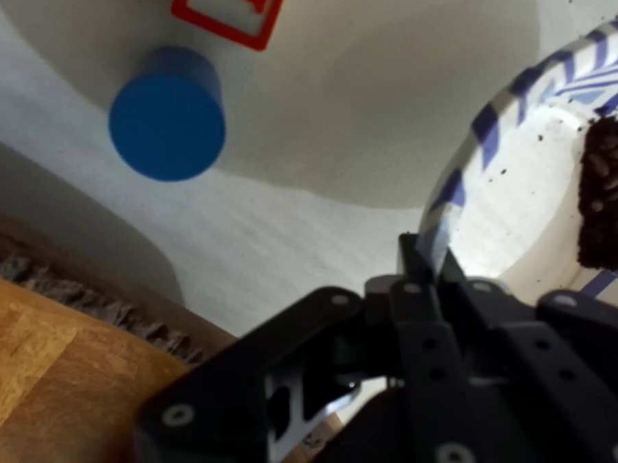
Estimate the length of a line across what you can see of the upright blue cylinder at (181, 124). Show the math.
True span ≈ 3.0 cm
Opposite edges: (129, 80), (218, 154)
Span in pixels = √((218 - 129)² + (154 - 80)²) = 116 px
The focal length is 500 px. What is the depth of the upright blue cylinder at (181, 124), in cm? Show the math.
Distance = focal length × true span / span in pixels = 500 × 3.0 / 116 = 12.9 cm
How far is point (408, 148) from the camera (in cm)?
21.9
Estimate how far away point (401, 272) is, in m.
0.145
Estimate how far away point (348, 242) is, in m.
0.232
